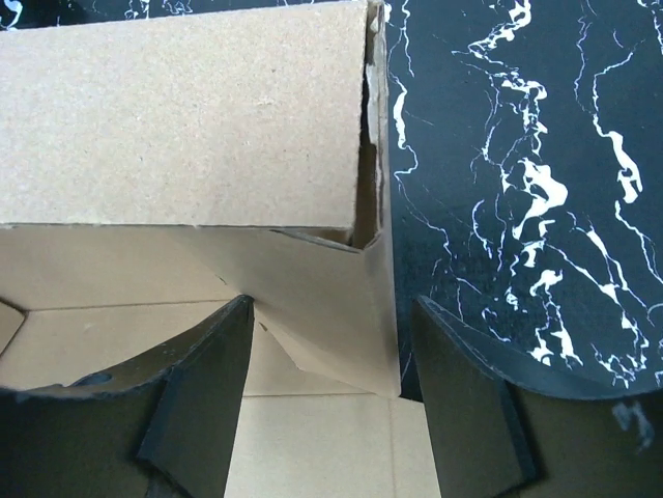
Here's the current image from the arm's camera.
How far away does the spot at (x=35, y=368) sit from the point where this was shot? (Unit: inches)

10.7 in

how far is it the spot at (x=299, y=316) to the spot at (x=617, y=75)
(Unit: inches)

11.5 in

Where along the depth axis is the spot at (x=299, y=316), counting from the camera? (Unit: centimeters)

15.0 cm

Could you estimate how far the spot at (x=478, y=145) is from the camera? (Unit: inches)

11.1 in

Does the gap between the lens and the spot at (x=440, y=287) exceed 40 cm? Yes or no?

no

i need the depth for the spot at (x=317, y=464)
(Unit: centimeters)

23.2 cm

